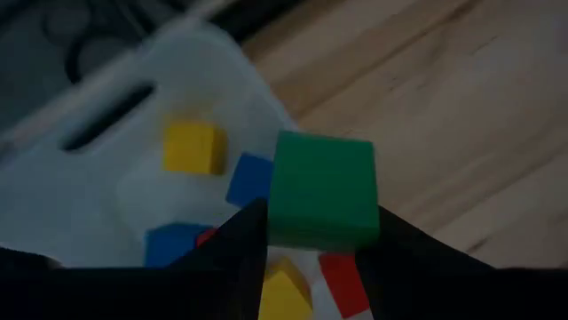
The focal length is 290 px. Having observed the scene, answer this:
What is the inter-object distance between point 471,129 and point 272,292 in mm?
166

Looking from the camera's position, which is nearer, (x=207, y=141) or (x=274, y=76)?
(x=207, y=141)

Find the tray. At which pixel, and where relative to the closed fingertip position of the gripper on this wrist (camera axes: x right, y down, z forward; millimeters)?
(106, 151), offset (-123, -26, 71)

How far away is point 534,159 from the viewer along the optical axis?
0.188 metres

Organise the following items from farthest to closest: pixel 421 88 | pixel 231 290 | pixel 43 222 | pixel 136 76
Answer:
pixel 421 88 > pixel 43 222 > pixel 136 76 > pixel 231 290

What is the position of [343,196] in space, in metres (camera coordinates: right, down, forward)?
(0.016, 0.009, 0.078)

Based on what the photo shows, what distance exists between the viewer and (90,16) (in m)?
0.209

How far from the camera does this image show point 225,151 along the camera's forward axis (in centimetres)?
19.9

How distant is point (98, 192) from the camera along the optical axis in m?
0.200

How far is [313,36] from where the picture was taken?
0.201 m

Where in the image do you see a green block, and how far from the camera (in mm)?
(321, 190), 79 mm

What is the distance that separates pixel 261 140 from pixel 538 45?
0.196m

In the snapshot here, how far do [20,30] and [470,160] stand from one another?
33.8 centimetres

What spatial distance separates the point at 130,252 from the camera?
201 millimetres

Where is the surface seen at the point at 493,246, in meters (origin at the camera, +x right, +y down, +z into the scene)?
(0.137, 0.055, 0.188)

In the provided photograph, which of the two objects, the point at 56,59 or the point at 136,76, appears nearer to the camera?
the point at 136,76

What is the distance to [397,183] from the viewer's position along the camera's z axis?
19.4 cm

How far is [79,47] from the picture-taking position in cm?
21.0

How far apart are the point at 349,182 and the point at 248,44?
160 millimetres
